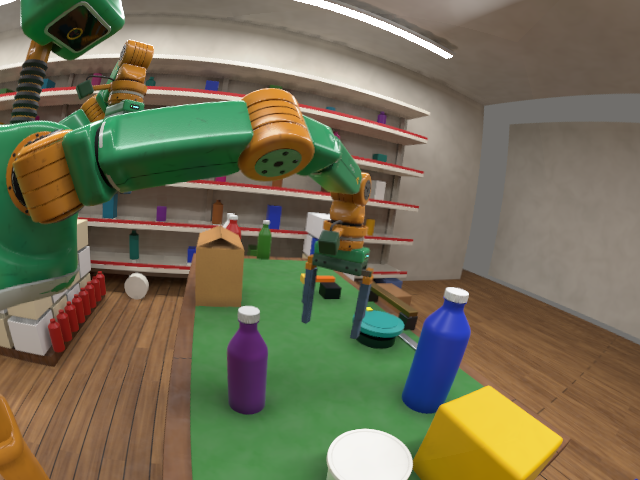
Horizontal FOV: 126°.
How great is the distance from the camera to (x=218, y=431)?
0.42m

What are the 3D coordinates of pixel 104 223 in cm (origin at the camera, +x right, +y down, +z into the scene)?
(-204.9, -15.7, 225.1)

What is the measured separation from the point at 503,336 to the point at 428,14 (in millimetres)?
3440

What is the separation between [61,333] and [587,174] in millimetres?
6636

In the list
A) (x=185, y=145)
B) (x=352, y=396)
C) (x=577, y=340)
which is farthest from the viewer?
(x=577, y=340)

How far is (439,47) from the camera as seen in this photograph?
8.648 ft

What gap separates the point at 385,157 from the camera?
334.8cm

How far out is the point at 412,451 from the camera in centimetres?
42.0

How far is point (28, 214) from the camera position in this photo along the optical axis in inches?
7.94

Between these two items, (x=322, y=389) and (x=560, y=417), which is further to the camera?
(x=560, y=417)

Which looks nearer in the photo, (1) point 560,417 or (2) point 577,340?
(1) point 560,417

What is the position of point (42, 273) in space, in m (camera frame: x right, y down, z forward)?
(-0.311, 0.038, 0.221)

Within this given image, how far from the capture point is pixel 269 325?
869 millimetres

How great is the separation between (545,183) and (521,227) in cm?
98.0

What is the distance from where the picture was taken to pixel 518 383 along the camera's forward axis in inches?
68.74

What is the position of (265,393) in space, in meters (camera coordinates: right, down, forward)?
(-0.107, 0.301, 0.511)

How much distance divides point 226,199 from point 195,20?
2.27 m

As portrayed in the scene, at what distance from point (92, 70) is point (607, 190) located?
7.16 metres

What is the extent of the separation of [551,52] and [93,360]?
495.4 centimetres

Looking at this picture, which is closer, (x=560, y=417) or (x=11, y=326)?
(x=11, y=326)

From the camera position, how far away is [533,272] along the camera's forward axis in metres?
4.36

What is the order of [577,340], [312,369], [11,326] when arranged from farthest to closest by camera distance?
1. [577,340]
2. [11,326]
3. [312,369]

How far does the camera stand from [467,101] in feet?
13.51
